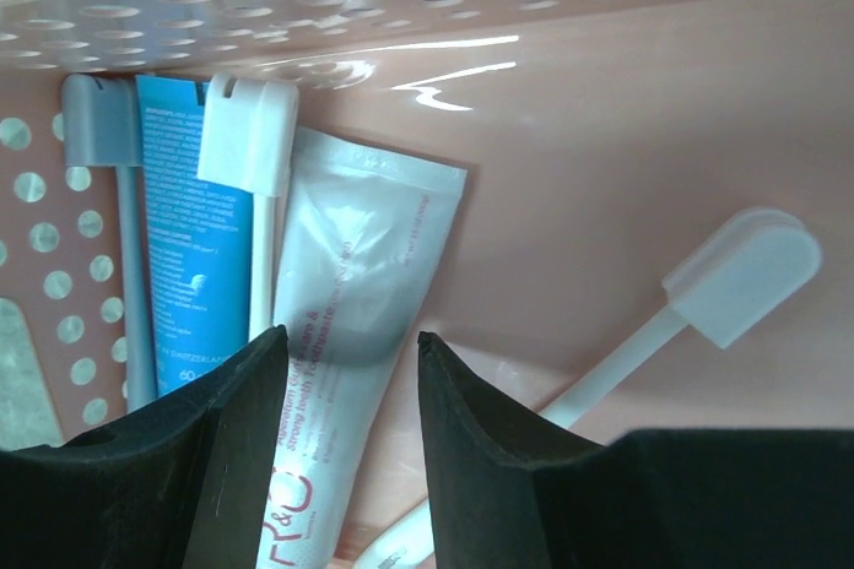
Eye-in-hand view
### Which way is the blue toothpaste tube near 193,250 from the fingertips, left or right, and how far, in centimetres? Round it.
5 to the left

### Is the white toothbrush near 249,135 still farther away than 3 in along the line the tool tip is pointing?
No

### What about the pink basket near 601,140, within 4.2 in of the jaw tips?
Yes

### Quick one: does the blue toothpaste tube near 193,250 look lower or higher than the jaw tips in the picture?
Higher

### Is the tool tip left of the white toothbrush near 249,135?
No

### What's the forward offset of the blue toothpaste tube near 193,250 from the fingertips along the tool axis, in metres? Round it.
0.02

